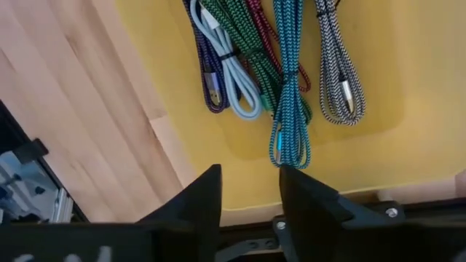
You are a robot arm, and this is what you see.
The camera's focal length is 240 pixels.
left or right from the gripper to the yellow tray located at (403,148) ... right
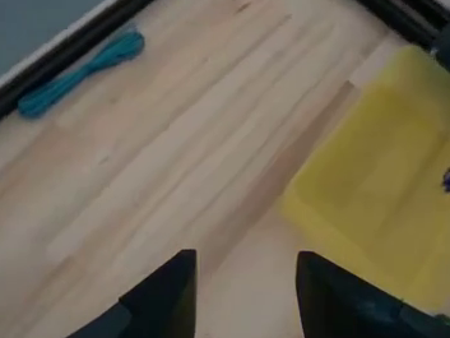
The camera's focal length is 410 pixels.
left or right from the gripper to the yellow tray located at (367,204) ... right
